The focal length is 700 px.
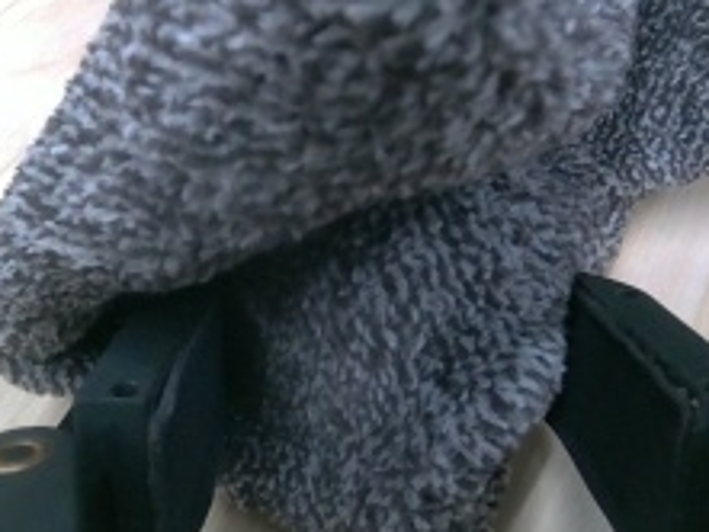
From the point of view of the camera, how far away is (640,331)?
0.258 feet

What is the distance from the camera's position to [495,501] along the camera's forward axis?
0.276 ft

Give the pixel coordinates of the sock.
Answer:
(415, 187)

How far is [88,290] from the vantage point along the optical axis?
0.248 ft

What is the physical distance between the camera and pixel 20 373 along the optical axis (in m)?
0.083

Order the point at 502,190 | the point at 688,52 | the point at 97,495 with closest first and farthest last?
the point at 97,495, the point at 502,190, the point at 688,52

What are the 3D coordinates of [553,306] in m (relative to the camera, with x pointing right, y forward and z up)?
(0.024, 0.086, -0.005)

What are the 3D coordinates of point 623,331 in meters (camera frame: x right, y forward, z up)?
(0.030, 0.080, -0.007)

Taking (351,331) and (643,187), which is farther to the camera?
(643,187)

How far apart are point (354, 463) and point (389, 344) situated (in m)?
0.015

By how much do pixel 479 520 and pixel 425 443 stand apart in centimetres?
1.2

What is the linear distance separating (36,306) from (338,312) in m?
0.035

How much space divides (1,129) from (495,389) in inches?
4.25

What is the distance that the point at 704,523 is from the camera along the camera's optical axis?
0.069 metres

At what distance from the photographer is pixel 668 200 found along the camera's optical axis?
0.137 meters

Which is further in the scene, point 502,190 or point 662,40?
point 662,40

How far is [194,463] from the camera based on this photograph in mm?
74

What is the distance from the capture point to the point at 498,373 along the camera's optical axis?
0.268ft
